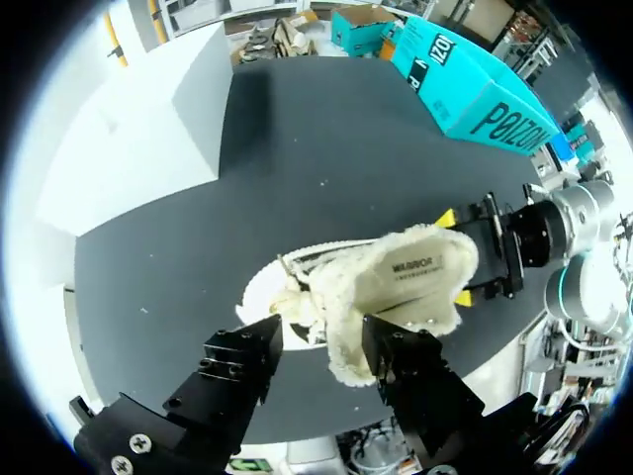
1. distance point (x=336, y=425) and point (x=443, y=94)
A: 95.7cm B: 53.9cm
B: 53.9cm
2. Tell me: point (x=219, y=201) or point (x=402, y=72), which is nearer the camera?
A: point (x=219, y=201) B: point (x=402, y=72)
A: point (x=219, y=201)
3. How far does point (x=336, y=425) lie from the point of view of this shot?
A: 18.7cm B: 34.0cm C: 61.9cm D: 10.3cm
A: 18.7cm
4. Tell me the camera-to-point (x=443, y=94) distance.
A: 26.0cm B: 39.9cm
A: 26.0cm
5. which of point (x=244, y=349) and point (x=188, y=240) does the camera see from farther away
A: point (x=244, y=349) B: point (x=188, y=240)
B: point (x=188, y=240)
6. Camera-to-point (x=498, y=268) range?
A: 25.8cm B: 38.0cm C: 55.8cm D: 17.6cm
A: 25.8cm
